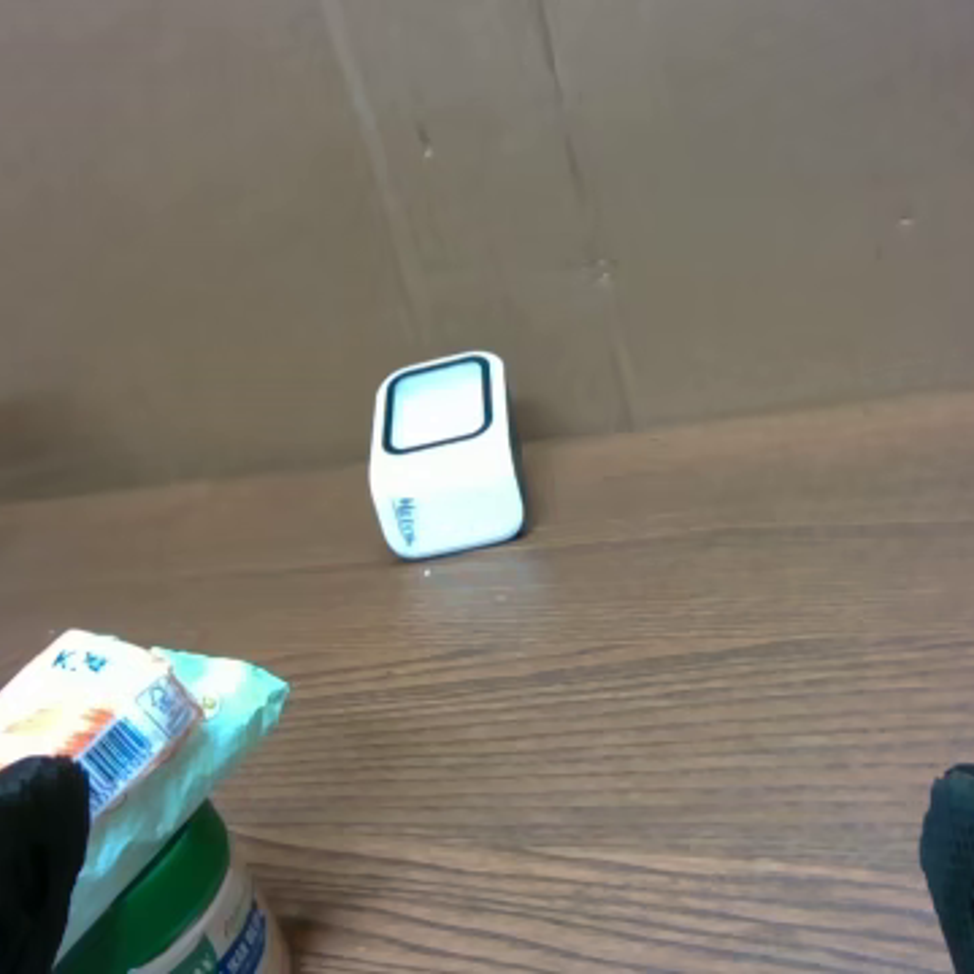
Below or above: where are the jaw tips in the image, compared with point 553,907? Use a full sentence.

In the image, the jaw tips are above point 553,907.

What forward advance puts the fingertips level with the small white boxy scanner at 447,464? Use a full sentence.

The approach-axis offset between the TCP and the small white boxy scanner at 447,464 is 16.4 inches.

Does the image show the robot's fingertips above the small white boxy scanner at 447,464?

No.

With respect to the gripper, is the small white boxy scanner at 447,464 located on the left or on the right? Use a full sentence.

Compared with the jaws, the small white boxy scanner at 447,464 is off to the left.

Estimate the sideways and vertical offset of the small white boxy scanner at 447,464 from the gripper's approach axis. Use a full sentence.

In gripper coordinates, pointing the fingers straight at the small white boxy scanner at 447,464 calls for a shift of 1.6 inches to the left and 5.5 inches down.

